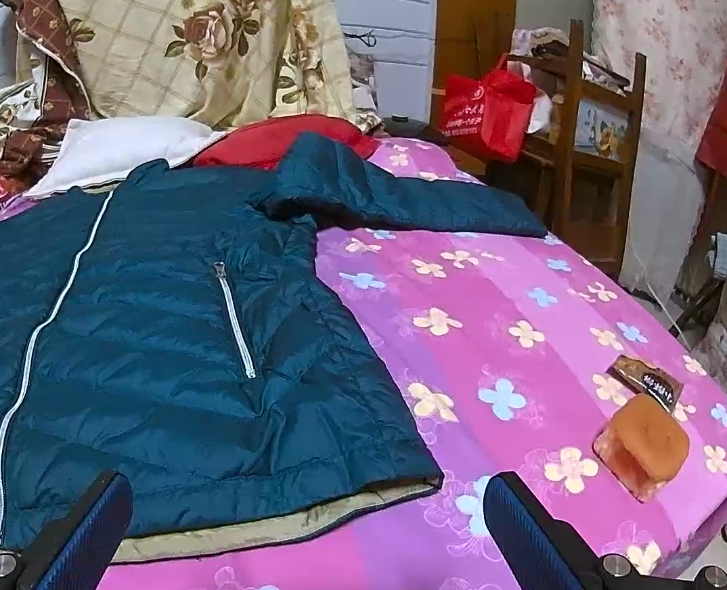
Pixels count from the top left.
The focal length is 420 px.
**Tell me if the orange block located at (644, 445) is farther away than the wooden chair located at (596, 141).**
No

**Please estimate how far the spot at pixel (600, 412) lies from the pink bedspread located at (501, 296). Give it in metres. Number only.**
0.178

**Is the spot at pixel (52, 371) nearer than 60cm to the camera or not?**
Yes

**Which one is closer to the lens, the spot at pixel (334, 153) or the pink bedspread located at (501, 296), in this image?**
pink bedspread located at (501, 296)

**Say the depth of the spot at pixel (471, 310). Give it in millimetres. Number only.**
421

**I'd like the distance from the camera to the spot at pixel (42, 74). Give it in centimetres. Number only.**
75.8

